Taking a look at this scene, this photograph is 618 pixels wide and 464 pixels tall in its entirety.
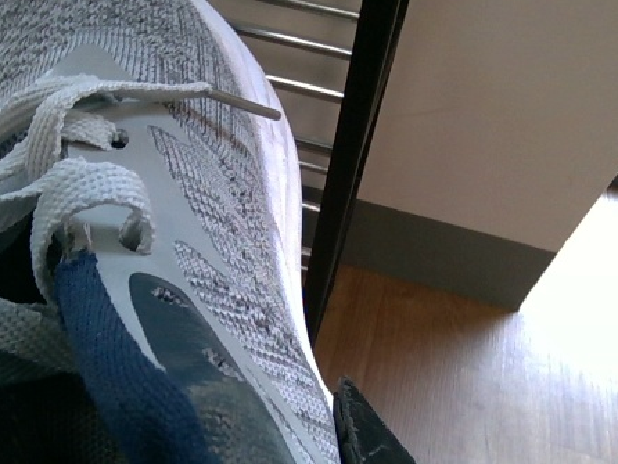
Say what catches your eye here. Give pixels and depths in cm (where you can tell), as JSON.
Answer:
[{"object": "sneaker", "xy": [101, 86], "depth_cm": 10.3}, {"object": "grey skirting", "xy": [446, 244]}]

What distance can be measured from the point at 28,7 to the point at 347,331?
1.956ft

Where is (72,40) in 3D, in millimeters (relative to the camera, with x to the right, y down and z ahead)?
(-60, -48, 139)

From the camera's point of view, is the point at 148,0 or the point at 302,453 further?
the point at 148,0

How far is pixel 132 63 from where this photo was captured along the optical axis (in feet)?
0.441

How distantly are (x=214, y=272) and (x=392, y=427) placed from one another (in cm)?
58.1

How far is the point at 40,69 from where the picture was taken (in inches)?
5.35

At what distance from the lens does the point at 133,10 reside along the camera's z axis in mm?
144

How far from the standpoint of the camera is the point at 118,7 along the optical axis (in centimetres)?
14.4

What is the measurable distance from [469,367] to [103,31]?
2.107ft

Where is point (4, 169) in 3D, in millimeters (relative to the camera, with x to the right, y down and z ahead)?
(-50, -10, 88)

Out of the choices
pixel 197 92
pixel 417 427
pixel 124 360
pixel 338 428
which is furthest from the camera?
pixel 417 427

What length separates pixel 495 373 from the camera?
0.689 m

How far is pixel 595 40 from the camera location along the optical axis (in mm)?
472

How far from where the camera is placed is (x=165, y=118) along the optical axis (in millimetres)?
115

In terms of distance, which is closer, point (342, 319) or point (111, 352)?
point (111, 352)

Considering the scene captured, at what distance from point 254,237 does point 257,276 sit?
1.3cm

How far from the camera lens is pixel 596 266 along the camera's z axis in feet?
2.791
